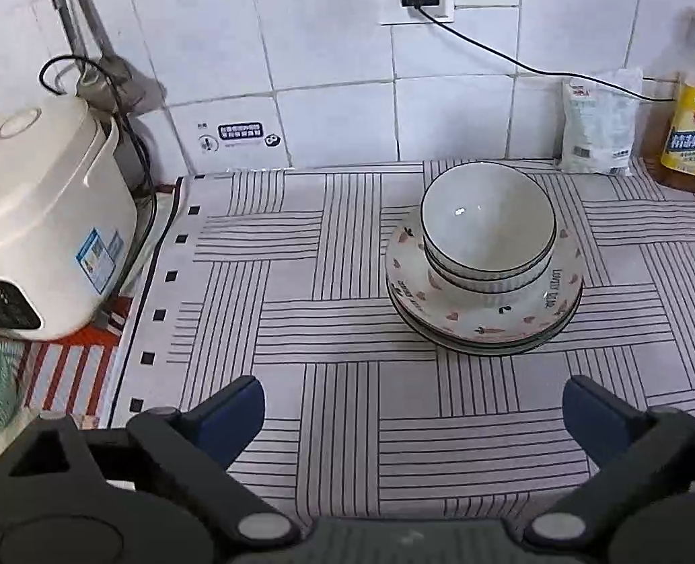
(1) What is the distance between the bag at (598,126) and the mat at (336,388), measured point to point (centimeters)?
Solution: 45.7 centimeters
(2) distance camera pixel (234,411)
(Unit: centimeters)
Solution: 12.6 centimeters
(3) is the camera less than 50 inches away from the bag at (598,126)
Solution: Yes
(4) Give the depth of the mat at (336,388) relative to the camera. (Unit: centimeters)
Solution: 48.8 centimeters
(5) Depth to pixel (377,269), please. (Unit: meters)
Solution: 0.574 meters
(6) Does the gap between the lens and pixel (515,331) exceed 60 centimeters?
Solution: No
